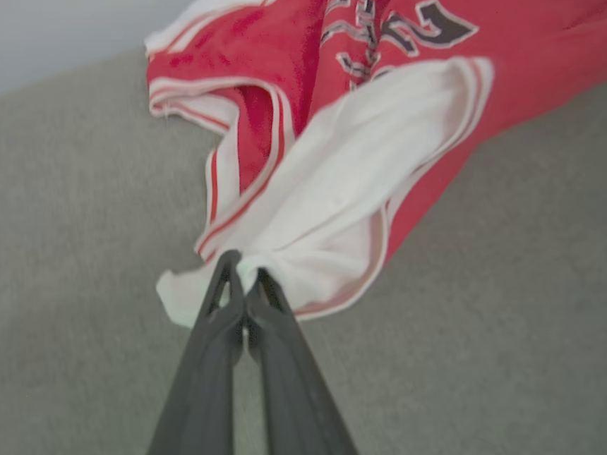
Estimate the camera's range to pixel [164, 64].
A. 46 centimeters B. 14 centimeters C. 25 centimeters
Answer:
C. 25 centimeters
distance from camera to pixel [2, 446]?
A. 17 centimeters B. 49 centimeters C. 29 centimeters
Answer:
A. 17 centimeters
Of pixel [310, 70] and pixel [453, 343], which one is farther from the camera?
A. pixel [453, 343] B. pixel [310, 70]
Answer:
B. pixel [310, 70]
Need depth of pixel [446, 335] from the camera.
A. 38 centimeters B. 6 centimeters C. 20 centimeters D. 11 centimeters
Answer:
C. 20 centimeters
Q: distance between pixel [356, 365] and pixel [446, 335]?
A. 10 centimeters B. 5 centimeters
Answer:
B. 5 centimeters
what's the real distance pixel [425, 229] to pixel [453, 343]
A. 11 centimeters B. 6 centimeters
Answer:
B. 6 centimeters
